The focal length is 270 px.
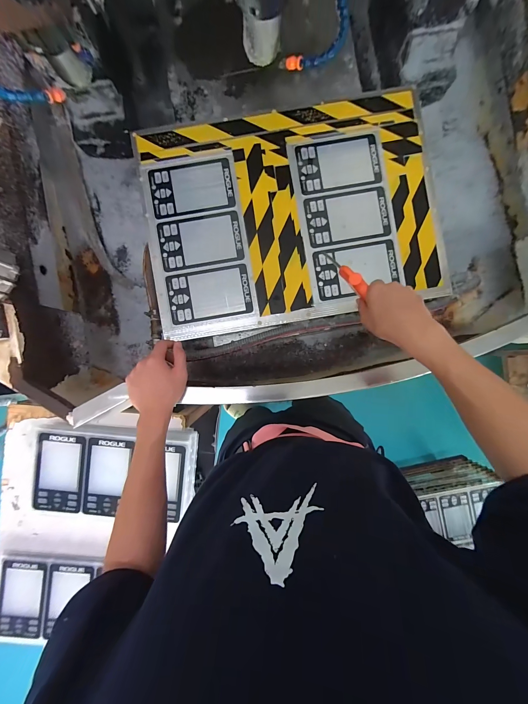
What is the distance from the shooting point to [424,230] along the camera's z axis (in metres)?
0.617

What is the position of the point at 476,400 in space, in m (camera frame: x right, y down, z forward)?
(0.240, 0.055, 0.303)

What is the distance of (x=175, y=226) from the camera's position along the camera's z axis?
2.013ft

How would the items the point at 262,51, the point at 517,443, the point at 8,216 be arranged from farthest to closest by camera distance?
the point at 8,216
the point at 262,51
the point at 517,443

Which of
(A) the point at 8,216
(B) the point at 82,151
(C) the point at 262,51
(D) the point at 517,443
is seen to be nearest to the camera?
(D) the point at 517,443

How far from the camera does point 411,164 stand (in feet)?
2.023

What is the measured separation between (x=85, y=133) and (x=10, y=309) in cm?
55.3

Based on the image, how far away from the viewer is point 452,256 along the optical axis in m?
0.808

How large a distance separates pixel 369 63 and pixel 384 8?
0.107m

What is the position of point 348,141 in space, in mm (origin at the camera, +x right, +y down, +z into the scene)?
(195, -486, 620)

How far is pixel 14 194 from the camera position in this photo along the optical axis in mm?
558

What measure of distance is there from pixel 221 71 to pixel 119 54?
35.9 centimetres

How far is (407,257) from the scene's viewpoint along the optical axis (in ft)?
2.023

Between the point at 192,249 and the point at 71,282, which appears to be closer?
the point at 192,249

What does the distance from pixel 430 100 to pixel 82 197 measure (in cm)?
104.3

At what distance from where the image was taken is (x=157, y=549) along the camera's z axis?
388mm

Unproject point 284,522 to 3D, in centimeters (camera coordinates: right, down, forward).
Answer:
(2.0, 16.7, 26.2)

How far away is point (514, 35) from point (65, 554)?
5.620 feet

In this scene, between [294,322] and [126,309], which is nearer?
[294,322]

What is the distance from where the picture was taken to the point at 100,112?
2.273 feet

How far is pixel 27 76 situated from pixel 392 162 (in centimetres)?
90.7

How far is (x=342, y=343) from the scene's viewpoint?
801 millimetres

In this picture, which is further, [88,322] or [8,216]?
[88,322]
